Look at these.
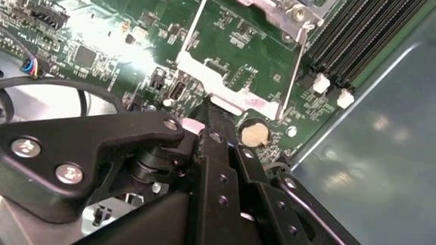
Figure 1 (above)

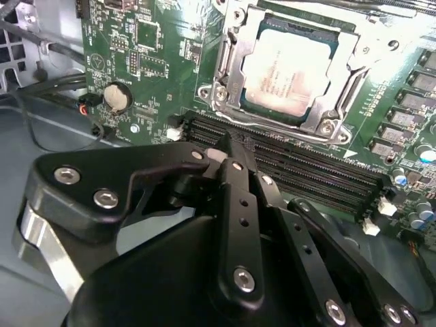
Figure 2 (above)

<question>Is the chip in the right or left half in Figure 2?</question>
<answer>Right</answer>
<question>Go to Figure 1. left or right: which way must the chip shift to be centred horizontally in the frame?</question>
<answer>Right</answer>
